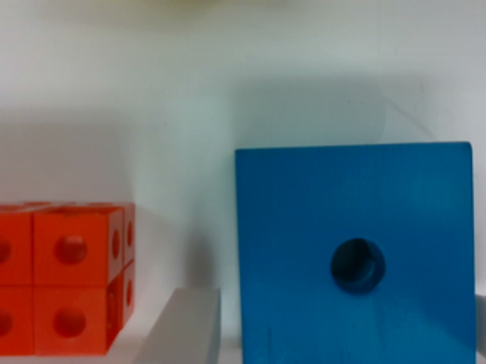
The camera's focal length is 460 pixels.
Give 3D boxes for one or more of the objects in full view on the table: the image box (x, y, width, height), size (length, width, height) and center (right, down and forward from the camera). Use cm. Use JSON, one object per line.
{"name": "red cube block", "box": [33, 206, 92, 81], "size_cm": [1.9, 1.9, 3.6], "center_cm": [-4.3, 1.6, 13.6]}
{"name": "red cube block", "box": [122, 261, 13, 65], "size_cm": [1.7, 0.1, 1.5], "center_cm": [-3.6, 3.4, 14.7]}

